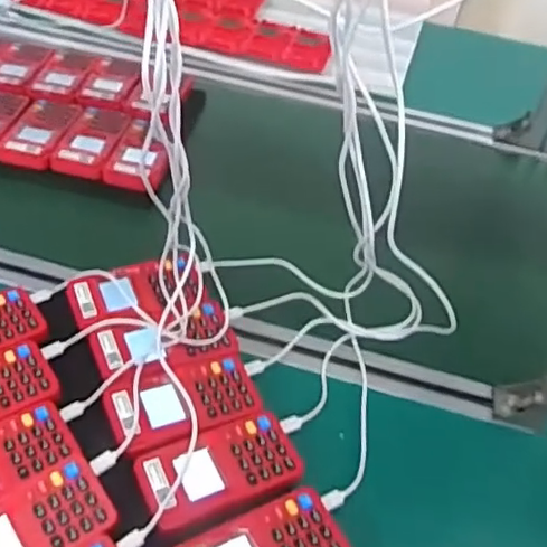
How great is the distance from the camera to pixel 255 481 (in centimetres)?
50.5

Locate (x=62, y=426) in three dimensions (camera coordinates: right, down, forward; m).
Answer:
(-0.164, 0.119, 0.518)

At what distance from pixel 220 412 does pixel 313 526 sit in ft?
0.367

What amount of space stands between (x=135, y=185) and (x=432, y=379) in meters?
0.371

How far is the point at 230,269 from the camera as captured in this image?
645 millimetres

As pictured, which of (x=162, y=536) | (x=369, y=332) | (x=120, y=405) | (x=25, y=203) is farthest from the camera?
(x=25, y=203)

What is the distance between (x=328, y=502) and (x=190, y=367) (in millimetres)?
152

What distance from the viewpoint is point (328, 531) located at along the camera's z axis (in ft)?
1.598

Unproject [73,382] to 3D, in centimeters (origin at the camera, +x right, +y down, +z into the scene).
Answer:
(-16.5, 8.9, 55.2)

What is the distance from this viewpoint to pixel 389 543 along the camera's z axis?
846 millimetres

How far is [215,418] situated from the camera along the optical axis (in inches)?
21.06

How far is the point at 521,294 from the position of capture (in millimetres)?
994

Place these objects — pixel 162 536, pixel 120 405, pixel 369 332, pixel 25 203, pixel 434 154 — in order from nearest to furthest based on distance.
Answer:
pixel 162 536, pixel 120 405, pixel 369 332, pixel 25 203, pixel 434 154

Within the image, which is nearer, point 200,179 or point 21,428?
point 21,428

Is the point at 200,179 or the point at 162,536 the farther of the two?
the point at 200,179

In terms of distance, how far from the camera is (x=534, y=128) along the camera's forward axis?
0.910 m

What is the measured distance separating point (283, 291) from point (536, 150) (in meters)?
0.473

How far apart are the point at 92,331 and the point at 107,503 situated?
158 millimetres

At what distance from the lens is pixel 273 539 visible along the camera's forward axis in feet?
1.560

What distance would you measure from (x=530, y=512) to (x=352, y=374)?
34.9 centimetres

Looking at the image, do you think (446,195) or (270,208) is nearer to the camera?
(270,208)

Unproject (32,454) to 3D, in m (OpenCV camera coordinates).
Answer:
(-0.178, 0.134, 0.494)

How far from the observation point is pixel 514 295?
99.9cm
